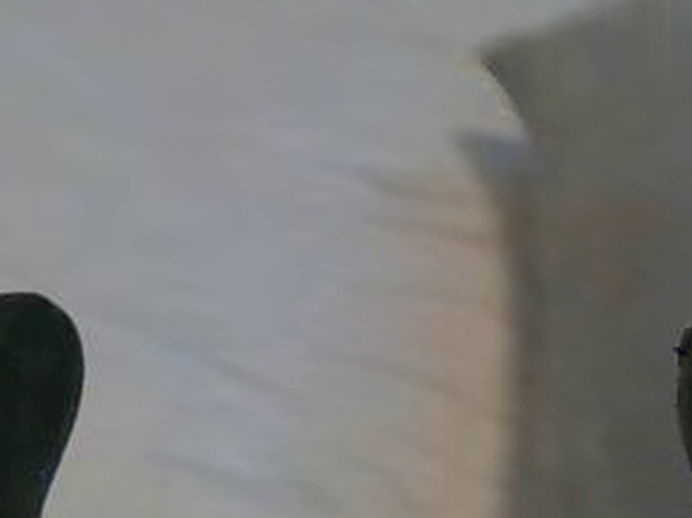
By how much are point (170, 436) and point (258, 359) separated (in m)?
0.052

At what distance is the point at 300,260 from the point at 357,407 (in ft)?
0.314

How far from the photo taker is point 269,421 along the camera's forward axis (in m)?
0.370

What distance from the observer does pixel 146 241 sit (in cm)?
45.2

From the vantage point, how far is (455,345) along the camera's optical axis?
0.417 meters

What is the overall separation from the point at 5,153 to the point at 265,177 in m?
0.135

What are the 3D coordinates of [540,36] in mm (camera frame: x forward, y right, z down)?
(487, 96, -109)

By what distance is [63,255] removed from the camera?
438mm

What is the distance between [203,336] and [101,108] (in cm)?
19.6

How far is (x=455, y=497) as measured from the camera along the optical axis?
350 millimetres

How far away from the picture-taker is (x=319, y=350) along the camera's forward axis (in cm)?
40.4

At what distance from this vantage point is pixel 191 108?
0.552m

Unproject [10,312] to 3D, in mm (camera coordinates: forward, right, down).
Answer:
(91, -32, 5)

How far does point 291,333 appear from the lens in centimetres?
41.1

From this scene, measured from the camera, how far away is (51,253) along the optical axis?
439mm

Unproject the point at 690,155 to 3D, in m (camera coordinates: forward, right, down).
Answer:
(0.344, 0.119, -0.035)

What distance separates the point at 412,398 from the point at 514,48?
0.209 metres
